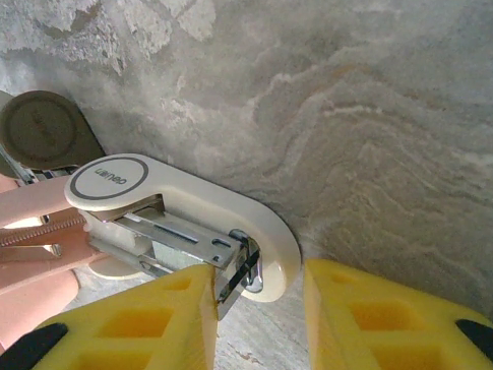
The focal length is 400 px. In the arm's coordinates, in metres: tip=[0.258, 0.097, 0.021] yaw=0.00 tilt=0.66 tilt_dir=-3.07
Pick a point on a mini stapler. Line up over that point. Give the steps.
Mini stapler: at (185, 195)
Where the gripper would land: (273, 267)
Error right in the picture ≈ -0.026 m
Error up in the picture ≈ 0.012 m
Picture right, in the arm's axes = (cos(yaw), sin(yaw)) = (cos(0.00), sin(0.00)) = (1.000, 0.000)
Picture up, in the arm's axes = (-sin(yaw), cos(yaw)) = (0.000, 1.000)
Move = error right × picture right + error up × picture up = -0.026 × (1.000, 0.000) + 0.012 × (0.000, 1.000) = (-0.026, 0.012) m
Goal = tip + move = (0.258, 0.097) + (-0.026, 0.012) = (0.232, 0.109) m
Distance to move = √((-0.026)² + 0.012²) = 0.029 m
Already lined up (within 0.02 m)? 0.029 ≥ 0.02, so no
